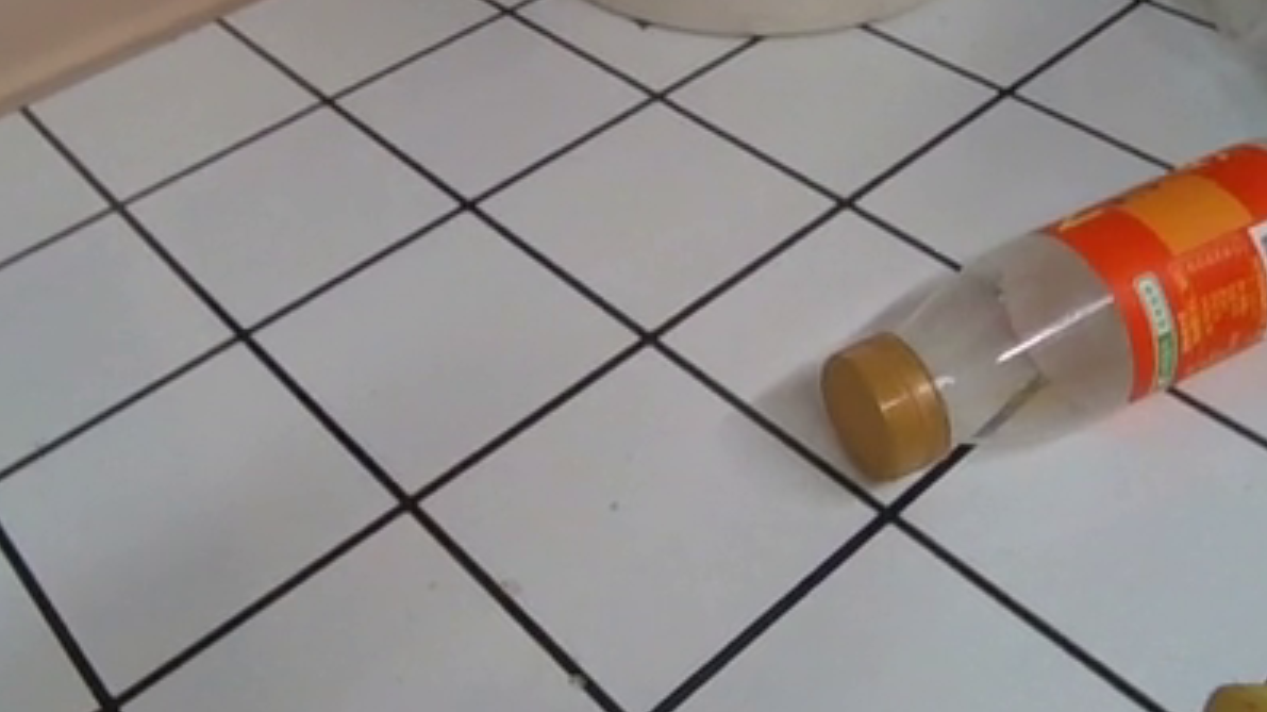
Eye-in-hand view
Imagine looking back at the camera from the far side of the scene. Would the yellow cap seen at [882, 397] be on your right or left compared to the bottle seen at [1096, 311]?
right

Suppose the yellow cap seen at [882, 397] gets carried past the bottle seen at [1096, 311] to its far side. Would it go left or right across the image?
right

